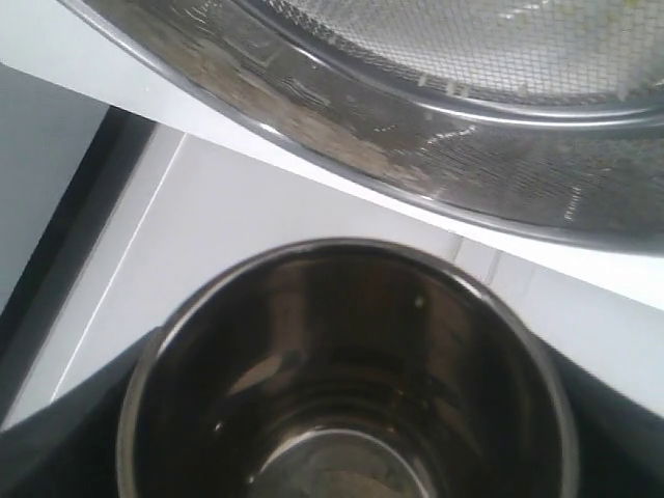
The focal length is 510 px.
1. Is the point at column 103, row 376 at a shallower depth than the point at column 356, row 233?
Yes.
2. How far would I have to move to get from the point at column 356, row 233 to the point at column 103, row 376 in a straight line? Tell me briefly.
~0.828 meters
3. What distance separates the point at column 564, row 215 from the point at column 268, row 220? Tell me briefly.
Just about 0.800 meters.
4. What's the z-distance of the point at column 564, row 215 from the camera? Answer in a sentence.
The point at column 564, row 215 sits about 0.148 meters away.
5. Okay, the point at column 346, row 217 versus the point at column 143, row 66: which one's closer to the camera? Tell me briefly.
The point at column 143, row 66, I think.
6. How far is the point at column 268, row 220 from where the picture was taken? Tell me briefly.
0.928 meters, roughly.
